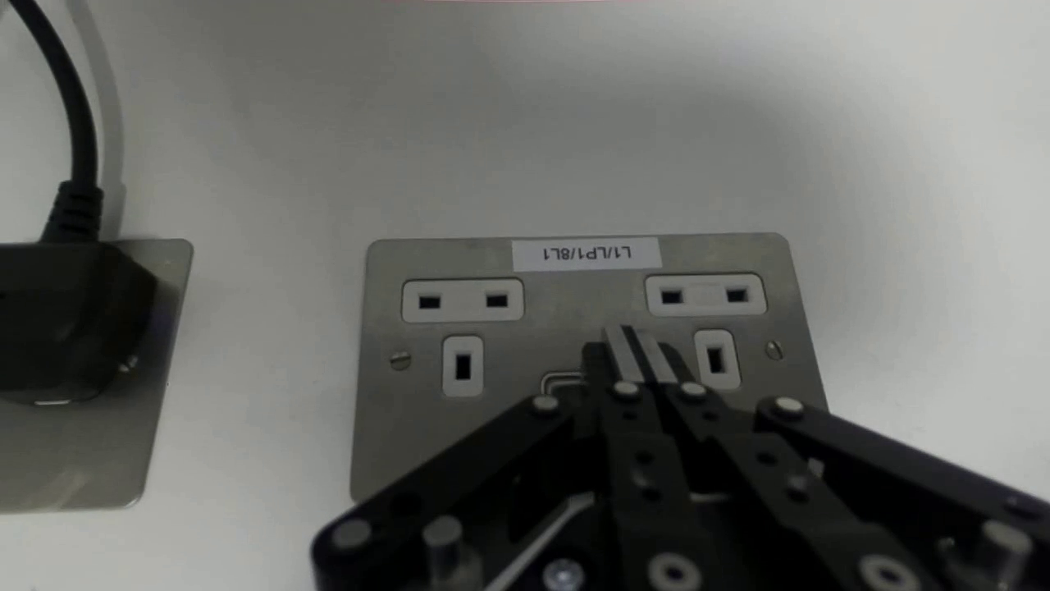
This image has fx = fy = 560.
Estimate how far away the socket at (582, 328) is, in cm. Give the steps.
Physical size: about 14.9 cm
Opposite edges: (359, 372), (798, 286)
Apparent size = sqrt((798 - 359)^2 + (372 - 286)^2) = 447 px
Depth = focal length * physical size / apparent size = 560 * 14.9 / 447 = 18.7 cm
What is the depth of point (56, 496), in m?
0.162
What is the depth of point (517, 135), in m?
0.212
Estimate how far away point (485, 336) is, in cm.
18.3
